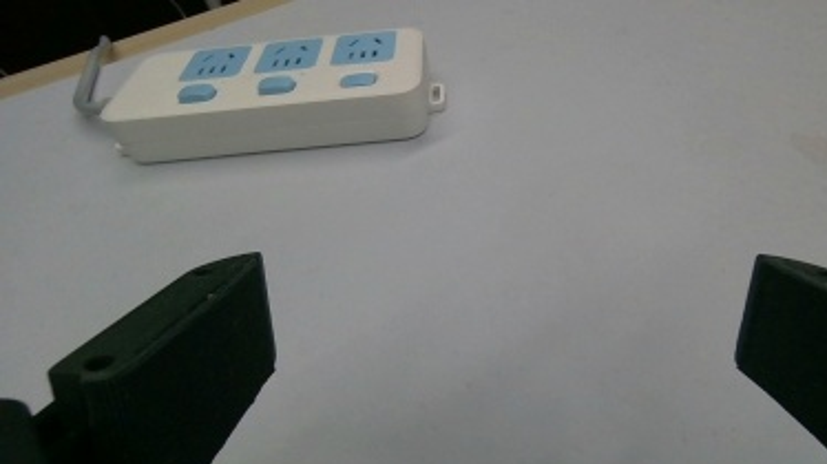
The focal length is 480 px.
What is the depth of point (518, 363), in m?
0.17
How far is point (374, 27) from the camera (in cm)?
34.2
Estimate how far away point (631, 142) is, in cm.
23.6
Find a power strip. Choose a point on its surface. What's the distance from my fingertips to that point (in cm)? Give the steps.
Where the fingertips would meet: pixel (509, 297), depth ≈ 11.4 cm
Power strip: pixel (337, 89), depth ≈ 23.7 cm
Ahead = object depth - fingertip depth = 23.7 - 11.4 = 12.3 cm
Right of the fingertips ≈ -7.5 cm
Down from the fingertips ≈ -9.5 cm
Distance = sqrt(ahead^2 + right^2 + down^2) = sqrt(12.3^2 + (-7.5)^2 + (-9.5)^2) = 17.3 cm
